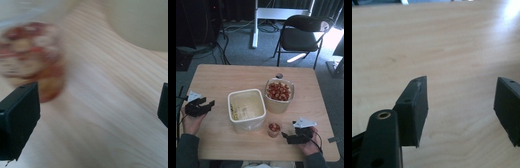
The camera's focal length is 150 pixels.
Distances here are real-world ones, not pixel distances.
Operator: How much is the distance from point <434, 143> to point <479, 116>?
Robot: 0.071 m
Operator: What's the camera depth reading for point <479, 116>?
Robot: 0.207 m
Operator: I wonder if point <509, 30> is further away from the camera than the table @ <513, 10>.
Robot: Nope
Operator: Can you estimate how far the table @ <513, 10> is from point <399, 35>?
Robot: 0.323 m
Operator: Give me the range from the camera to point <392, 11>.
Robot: 0.364 m
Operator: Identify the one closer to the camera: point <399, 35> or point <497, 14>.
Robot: Point <399, 35>
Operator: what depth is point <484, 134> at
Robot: 0.192 m
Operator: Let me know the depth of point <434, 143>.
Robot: 0.183 m
